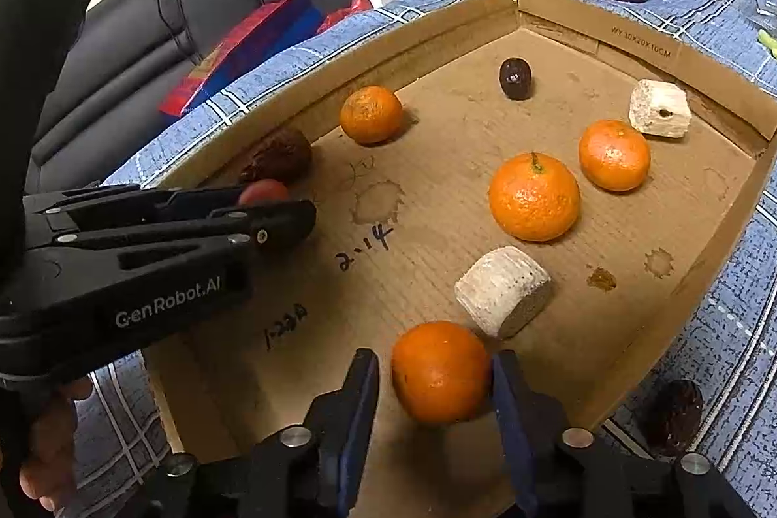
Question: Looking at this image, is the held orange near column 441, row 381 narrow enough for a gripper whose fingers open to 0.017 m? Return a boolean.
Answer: False

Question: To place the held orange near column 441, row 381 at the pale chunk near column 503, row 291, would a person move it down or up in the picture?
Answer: up

